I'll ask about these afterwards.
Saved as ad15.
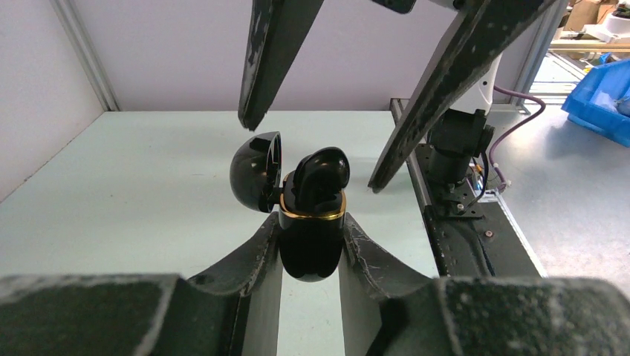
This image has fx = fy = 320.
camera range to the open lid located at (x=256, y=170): 3.9 inches.
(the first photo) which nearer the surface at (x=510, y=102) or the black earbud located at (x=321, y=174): The black earbud located at (x=321, y=174).
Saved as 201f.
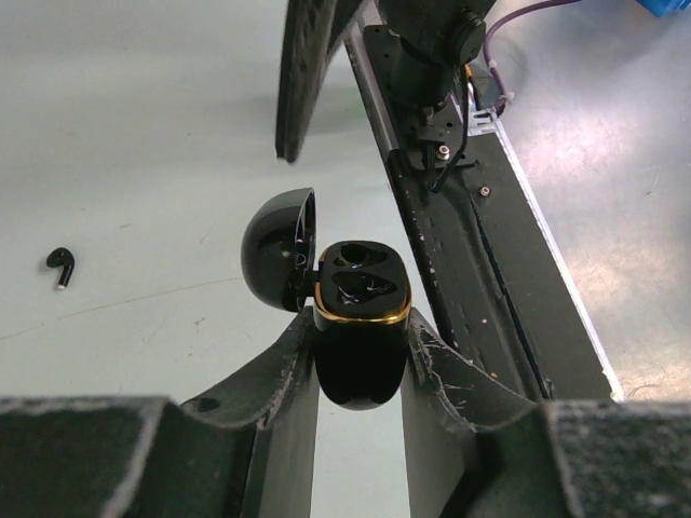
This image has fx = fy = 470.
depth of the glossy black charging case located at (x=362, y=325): 3.9 inches.
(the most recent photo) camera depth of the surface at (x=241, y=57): 19.1 inches.
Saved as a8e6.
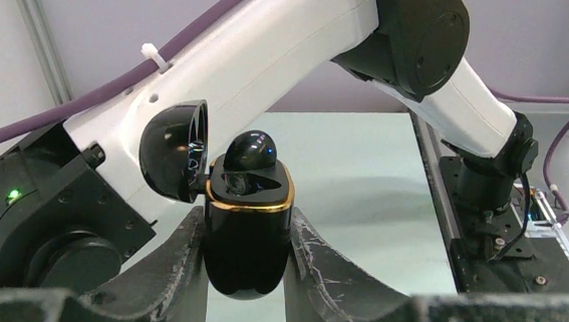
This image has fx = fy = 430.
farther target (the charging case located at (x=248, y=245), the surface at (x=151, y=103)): The surface at (x=151, y=103).
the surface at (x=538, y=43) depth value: 30.2 inches.
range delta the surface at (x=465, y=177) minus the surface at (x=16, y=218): 14.6 inches.
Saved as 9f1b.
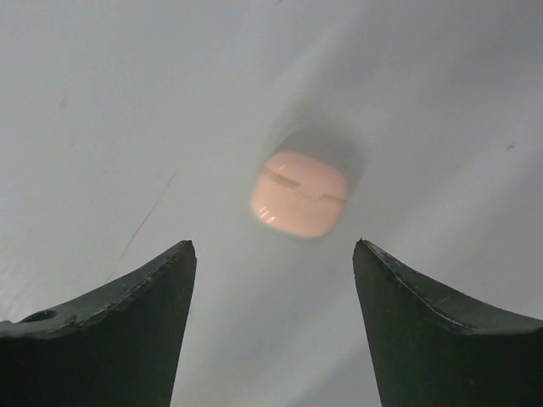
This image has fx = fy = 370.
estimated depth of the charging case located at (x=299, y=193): 8.7 inches.
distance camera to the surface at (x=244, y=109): 8.0 inches.
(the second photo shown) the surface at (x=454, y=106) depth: 18.7 inches.
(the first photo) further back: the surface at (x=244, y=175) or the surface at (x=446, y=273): The surface at (x=446, y=273).
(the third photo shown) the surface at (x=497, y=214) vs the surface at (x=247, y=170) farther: The surface at (x=497, y=214).
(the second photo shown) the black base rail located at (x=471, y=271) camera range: 15.9 inches.
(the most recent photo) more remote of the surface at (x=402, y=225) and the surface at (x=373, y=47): The surface at (x=402, y=225).
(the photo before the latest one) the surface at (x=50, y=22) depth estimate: 32.3 inches.
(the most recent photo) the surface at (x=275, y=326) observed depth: 10.1 inches.
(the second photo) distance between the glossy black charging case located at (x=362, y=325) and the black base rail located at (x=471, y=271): 12.7 inches.
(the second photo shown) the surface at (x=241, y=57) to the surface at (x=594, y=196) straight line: 15.3 inches.
